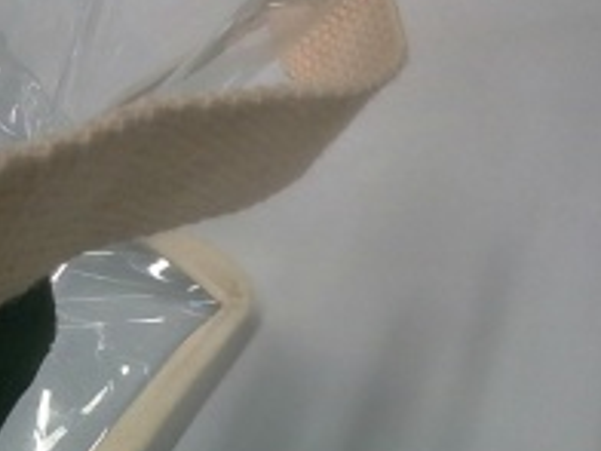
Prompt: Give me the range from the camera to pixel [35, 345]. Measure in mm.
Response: Relative to the camera, pixel [35, 345] sits at a depth of 82mm.

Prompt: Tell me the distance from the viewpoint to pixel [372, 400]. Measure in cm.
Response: In this image, the depth of pixel [372, 400] is roughly 18.5cm.

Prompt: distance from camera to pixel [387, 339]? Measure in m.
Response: Pixel [387, 339] sits 0.197m from the camera.

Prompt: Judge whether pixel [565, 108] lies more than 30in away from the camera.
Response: No

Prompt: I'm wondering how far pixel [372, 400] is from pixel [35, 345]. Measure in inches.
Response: The segment joining pixel [35, 345] and pixel [372, 400] has a length of 4.7in.

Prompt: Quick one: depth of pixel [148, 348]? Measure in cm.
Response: Looking through the camera, pixel [148, 348] is about 17.9cm away.

